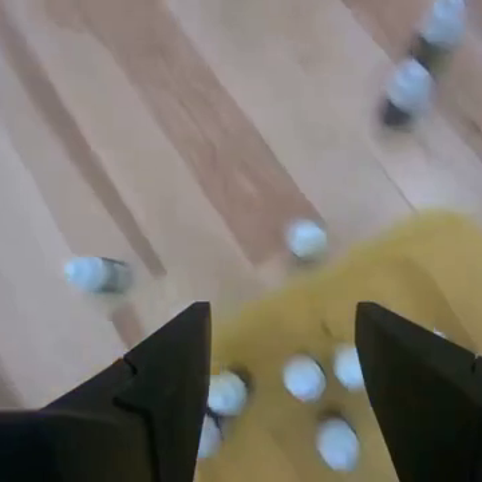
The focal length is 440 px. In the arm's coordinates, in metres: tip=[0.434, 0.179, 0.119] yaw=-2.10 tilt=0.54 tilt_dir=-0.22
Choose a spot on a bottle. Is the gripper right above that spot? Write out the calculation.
Bottle: at (99, 275)
Where the gripper would land: (305, 313)
Error right in the picture ≈ -0.104 m
Error up in the picture ≈ 0.019 m
Picture right, in the arm's axes = (cos(yaw), sin(yaw)) = (cos(-2.10), sin(-2.10)) = (-0.505, -0.863)
Picture up, in the arm's axes = (-sin(yaw), cos(yaw)) = (0.863, -0.505)
Move = error right × picture right + error up × picture up = -0.104 × (-0.505, -0.863) + 0.019 × (0.863, -0.505) = (0.069, 0.080) m
New position = tip + move = (0.434, 0.179) + (0.069, 0.080) = (0.503, 0.259) m
Length of the move = √(0.069² + 0.080²) = 0.106 m
Lined up (within 0.02 m)? 0.106 ≥ 0.02, so no
